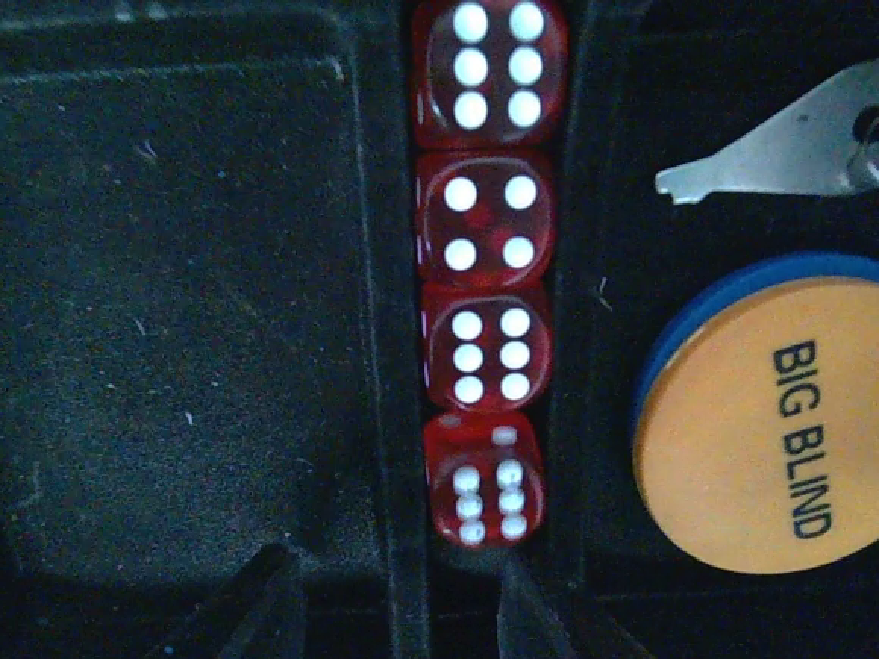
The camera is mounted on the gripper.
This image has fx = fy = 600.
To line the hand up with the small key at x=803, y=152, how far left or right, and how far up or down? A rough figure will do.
54 mm to the right, 63 mm up.
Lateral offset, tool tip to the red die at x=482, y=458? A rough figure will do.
11 mm to the right.
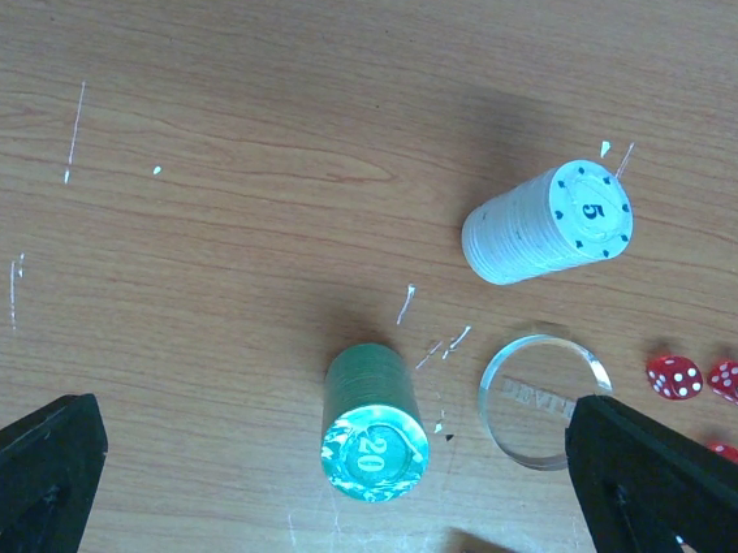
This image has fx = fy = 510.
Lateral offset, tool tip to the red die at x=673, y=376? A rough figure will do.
154 mm to the right.
